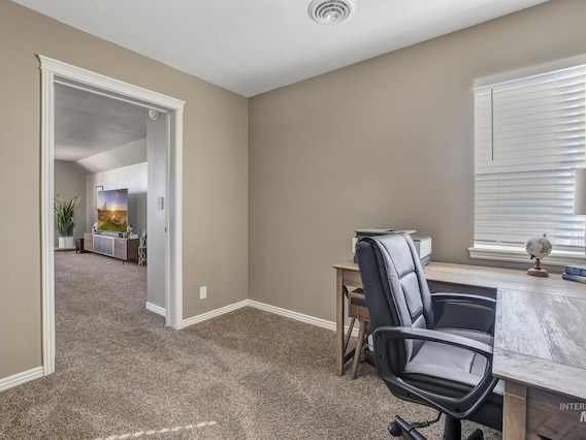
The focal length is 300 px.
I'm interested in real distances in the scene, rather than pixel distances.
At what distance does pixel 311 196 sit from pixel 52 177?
2022 millimetres

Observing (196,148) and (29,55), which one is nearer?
(29,55)

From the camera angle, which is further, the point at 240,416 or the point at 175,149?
the point at 175,149

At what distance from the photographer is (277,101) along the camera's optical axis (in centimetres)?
320

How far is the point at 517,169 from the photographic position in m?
1.95

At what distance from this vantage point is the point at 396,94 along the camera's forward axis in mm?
2414

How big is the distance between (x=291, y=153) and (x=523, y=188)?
200 cm

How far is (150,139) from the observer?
3336mm

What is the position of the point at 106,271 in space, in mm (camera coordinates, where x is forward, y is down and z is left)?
(5643, 946, 3434)

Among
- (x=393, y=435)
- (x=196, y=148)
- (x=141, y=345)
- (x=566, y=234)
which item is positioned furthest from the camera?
(x=196, y=148)

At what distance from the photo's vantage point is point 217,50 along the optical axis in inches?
96.9

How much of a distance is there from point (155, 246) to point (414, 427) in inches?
116

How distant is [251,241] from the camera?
349cm

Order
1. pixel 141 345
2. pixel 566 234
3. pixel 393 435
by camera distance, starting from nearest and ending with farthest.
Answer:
pixel 393 435, pixel 566 234, pixel 141 345

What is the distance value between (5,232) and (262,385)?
1877 millimetres

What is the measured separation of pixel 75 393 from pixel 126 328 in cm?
103

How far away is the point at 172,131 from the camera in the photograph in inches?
111

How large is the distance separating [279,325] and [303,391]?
1.08 m

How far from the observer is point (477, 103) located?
2077 millimetres

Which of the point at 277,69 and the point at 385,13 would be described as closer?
the point at 385,13

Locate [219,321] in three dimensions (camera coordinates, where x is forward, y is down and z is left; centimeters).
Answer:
(303, 103, 74)

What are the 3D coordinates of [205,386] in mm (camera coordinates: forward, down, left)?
(1927, 1067, 555)

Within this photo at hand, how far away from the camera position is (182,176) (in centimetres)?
287
